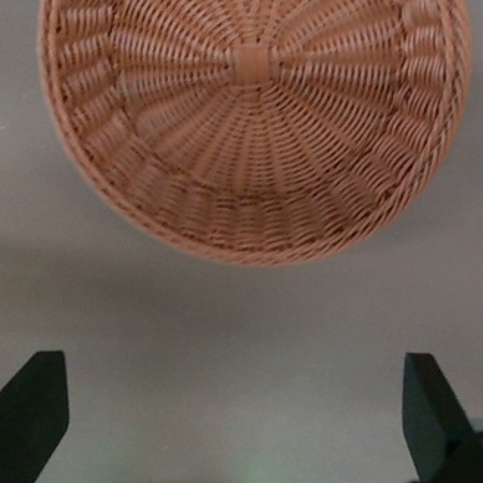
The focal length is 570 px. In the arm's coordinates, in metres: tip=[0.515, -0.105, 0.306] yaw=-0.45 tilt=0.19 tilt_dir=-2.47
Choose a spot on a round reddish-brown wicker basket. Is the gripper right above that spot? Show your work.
Round reddish-brown wicker basket: pixel (254, 21)
Where the gripper would land: (294, 120)
Error right in the picture ≈ -0.029 m
Error up in the picture ≈ 0.075 m
Picture right, in the arm's axes = (cos(yaw), sin(yaw)) = (cos(-0.45), sin(-0.45)) = (0.900, -0.435)
Picture up, in the arm's axes = (-sin(yaw), cos(yaw)) = (0.435, 0.900)
Move = error right × picture right + error up × picture up = -0.029 × (0.900, -0.435) + 0.075 × (0.435, 0.900) = (0.007, 0.080) m
New position = tip + move = (0.515, -0.105) + (0.007, 0.080) = (0.522, -0.025) m
Distance to move = √(0.007² + 0.080²) = 0.080 m
Lined up (within 0.02 m)? 0.080 ≥ 0.02, so no
